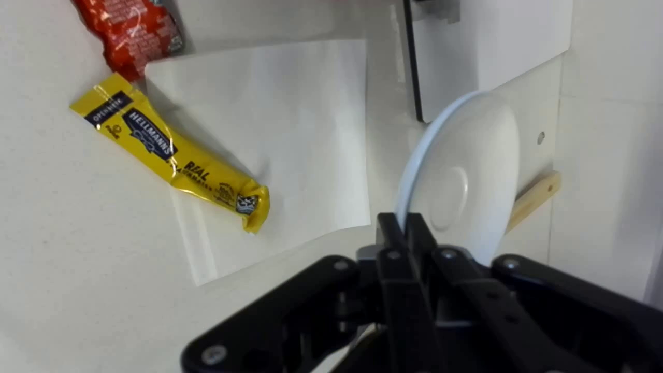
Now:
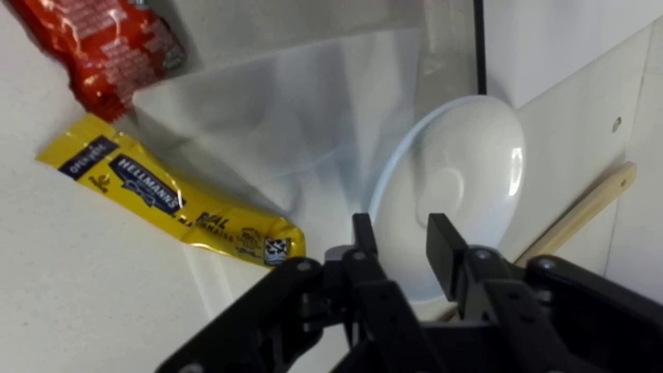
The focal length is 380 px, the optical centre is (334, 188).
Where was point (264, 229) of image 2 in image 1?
[237, 187]
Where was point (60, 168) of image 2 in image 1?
[86, 116]
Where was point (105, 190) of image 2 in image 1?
[117, 137]
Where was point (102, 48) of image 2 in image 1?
[128, 31]
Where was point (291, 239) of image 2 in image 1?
[258, 196]
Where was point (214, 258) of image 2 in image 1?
[196, 206]
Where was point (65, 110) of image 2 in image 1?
[94, 74]
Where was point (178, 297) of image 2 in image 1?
[165, 238]
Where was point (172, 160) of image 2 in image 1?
[168, 121]
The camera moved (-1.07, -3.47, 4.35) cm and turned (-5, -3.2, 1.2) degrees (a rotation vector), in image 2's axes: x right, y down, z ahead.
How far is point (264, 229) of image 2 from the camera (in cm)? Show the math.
Match in image 1: (237, 187)
Lens distortion: small
Without the rotation = (237, 187) rotated by (5, 3.2, -1.2) degrees = (259, 156)
Shift in y = 156 − 229 = -73 px
Pixels from centre = 156 − 188 = -32 px
Depth = (focal length × move down − pixels from centre × move ahead) ÷ shift = (380 × (-3.47) − (-32) × 4.35) ÷ (-73) = (-1318.6 − (-139.2)) ÷ (-73) = -1179.4 ÷ (-73) = 16.2 cm
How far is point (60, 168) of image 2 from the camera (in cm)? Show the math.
Match in image 1: (86, 116)
Lens distortion: small
Without the rotation = (86, 116) rotated by (5, 3.2, -1.2) degrees = (109, 89)
Shift in y = 89 − 168 = -79 px
Pixels from centre = 89 − 188 = -99 px
Depth = (focal length × move down − pixels from centre × move ahead) ÷ shift = (380 × (-3.47) − (-99) × 4.35) ÷ (-79) = (-1318.6 − (-430.65)) ÷ (-79) = -887.95 ÷ (-79) = 11.2 cm
